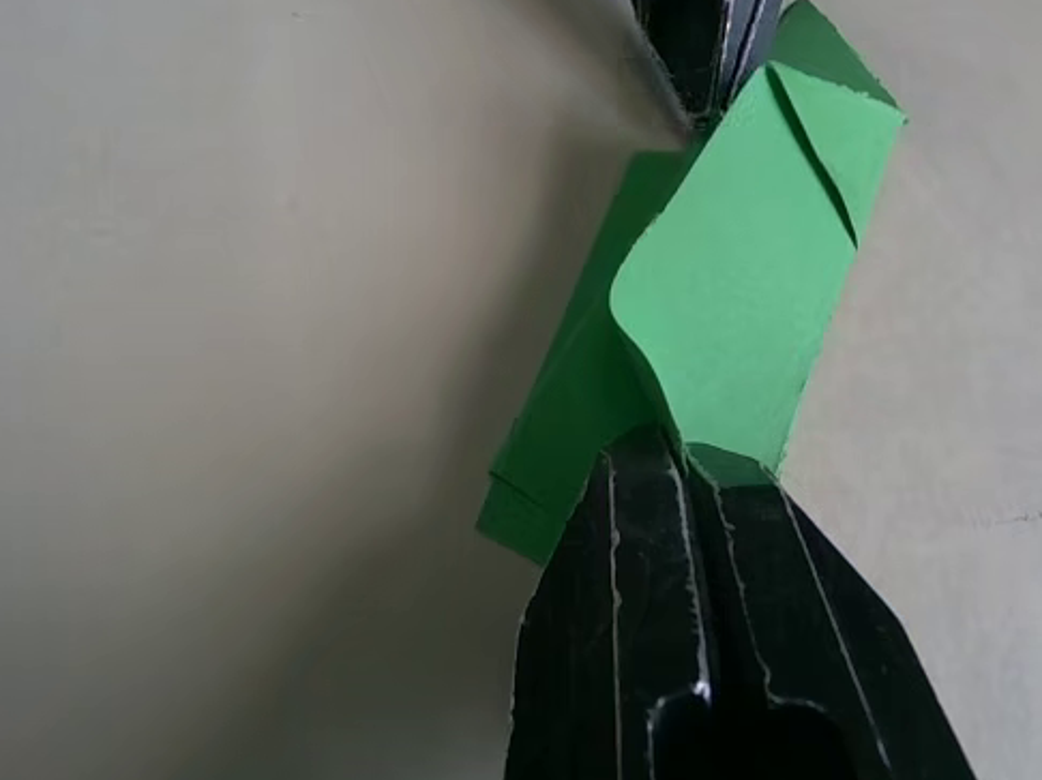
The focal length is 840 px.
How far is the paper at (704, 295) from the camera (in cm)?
12.4
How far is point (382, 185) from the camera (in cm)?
11.1
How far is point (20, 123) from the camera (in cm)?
9.2
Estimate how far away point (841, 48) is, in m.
0.15
